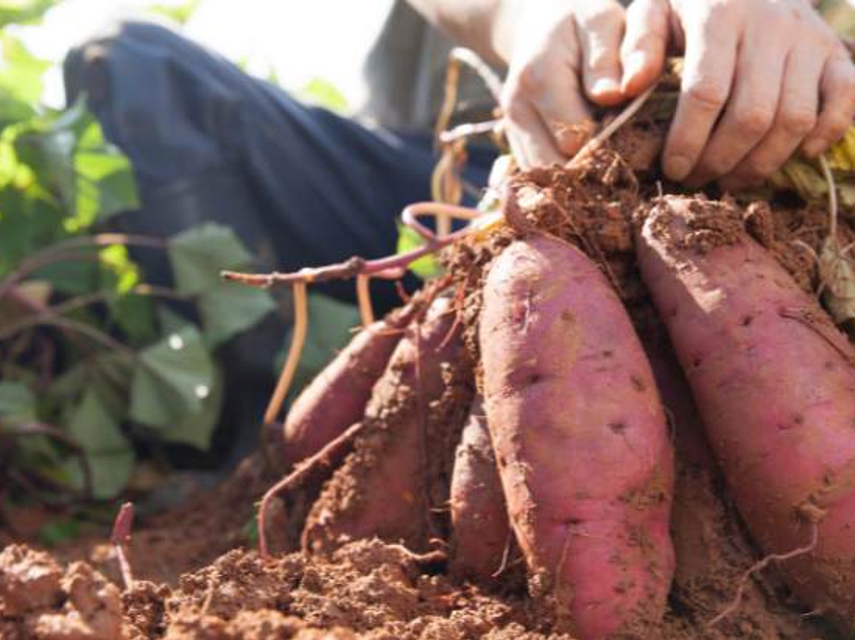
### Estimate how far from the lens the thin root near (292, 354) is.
92.4 cm or so.

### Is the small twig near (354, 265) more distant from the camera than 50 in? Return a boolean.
false

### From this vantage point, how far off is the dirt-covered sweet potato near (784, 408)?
Around 75.8 cm.

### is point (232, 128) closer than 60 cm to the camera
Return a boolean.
false

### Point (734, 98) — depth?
The camera is 81.0 cm from point (734, 98).

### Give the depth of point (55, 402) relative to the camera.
Point (55, 402) sits about 129.3 cm away.

